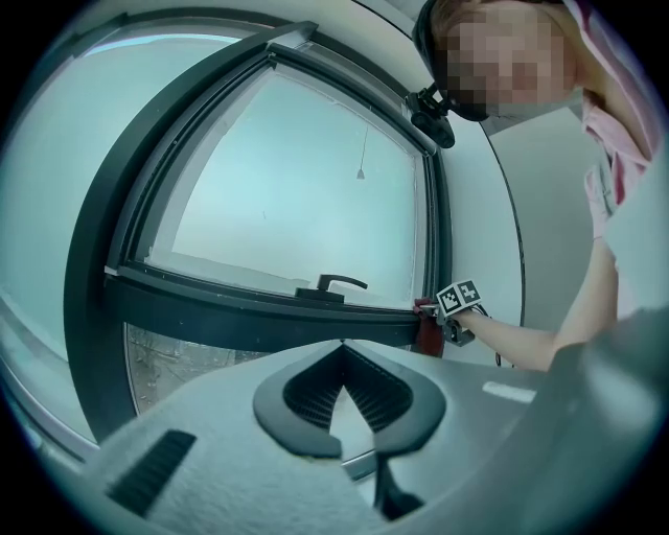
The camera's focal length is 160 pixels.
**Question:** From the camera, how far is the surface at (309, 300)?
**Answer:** 0.317 m

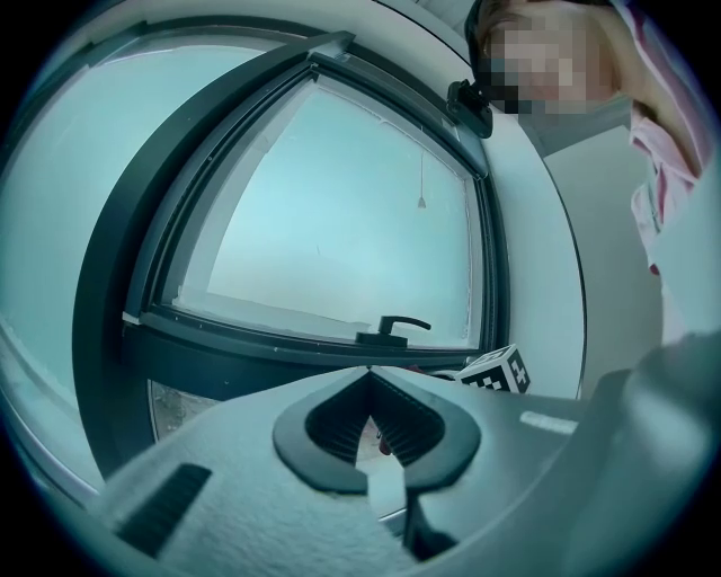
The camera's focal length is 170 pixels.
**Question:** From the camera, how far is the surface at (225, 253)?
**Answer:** 0.243 m

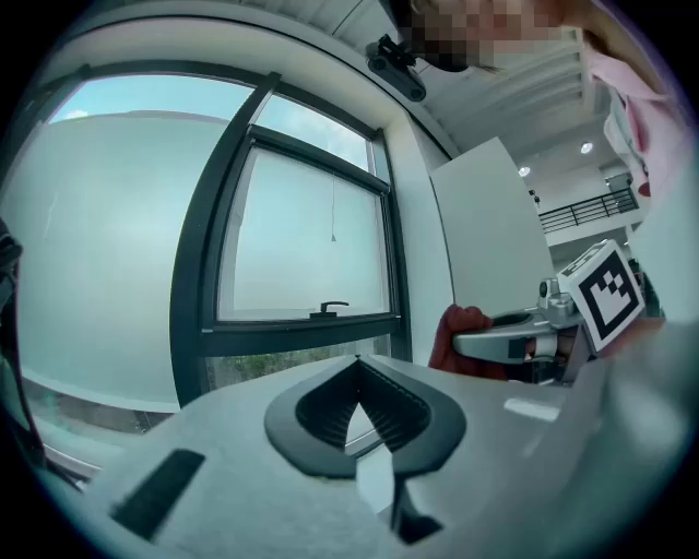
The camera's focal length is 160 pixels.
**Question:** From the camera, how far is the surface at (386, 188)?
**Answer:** 0.960 m

